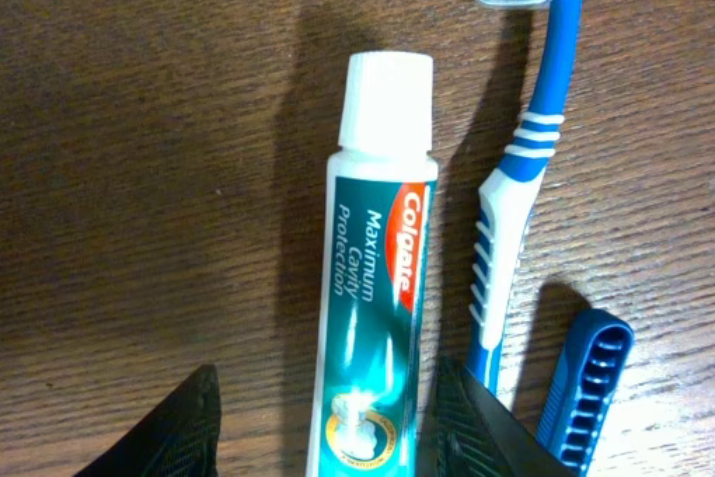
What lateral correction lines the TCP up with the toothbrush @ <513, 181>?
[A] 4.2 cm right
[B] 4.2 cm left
[A]
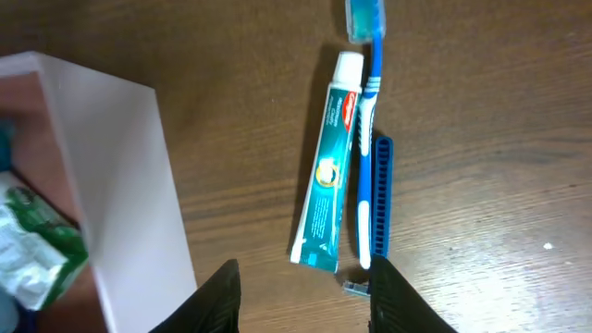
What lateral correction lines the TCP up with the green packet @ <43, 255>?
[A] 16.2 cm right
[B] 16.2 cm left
[B]
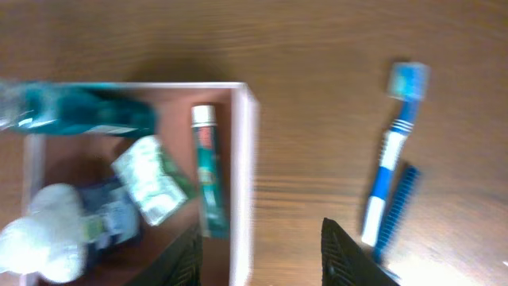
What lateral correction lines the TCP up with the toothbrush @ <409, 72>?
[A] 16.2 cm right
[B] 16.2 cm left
[A]
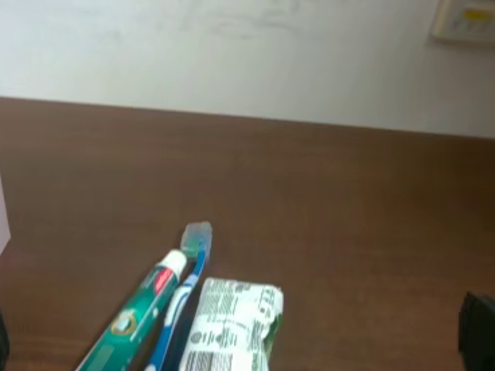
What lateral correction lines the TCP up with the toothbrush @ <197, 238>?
1.7 cm left
